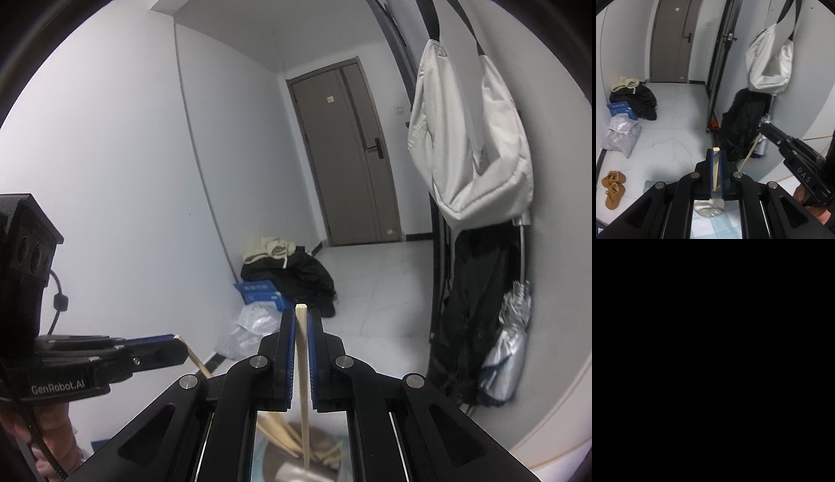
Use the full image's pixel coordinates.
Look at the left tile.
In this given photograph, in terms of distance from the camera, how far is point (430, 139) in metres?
0.271

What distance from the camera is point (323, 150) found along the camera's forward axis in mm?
2230

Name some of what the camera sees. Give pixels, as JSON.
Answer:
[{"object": "round container", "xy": [324, 446]}, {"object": "single wooden chopstick", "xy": [302, 371]}]

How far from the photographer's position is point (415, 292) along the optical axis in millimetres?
1381

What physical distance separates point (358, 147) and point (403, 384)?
2.362 metres

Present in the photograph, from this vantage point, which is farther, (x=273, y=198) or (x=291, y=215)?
(x=291, y=215)

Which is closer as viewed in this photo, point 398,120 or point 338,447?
point 338,447

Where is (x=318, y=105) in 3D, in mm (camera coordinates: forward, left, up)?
(2019, -178, 1587)

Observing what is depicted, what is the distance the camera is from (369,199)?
88.85 inches

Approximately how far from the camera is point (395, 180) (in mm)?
2045

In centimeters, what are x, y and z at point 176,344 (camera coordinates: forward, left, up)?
(12.6, 8.3, -5.7)

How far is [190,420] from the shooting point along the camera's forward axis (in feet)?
0.158

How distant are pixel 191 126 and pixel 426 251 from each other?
2117mm

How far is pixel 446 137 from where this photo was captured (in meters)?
0.248

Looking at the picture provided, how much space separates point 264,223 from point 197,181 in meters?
0.674

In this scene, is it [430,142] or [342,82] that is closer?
[430,142]

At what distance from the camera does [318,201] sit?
2478 millimetres

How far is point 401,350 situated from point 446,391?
2.303ft
